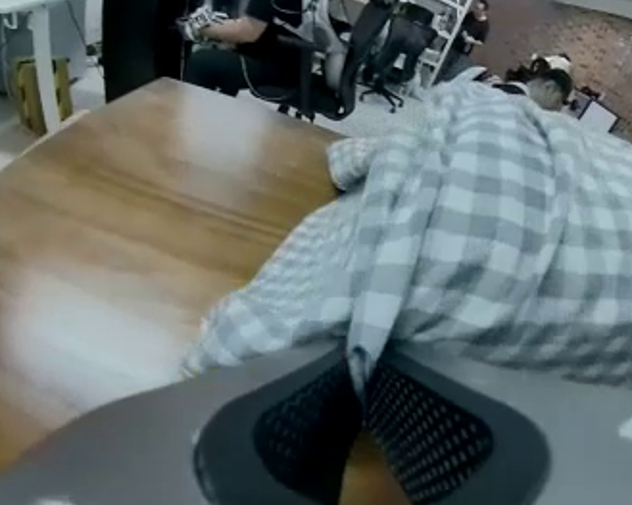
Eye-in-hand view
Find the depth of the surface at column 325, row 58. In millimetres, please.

1175 mm.

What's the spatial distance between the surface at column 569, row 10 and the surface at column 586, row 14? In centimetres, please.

33.4 cm.

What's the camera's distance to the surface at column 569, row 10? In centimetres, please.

225.4 cm.

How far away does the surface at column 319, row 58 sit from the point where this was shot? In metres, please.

1.176 m.

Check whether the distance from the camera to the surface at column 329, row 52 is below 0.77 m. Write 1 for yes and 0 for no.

0

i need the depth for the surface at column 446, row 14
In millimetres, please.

2637 mm.

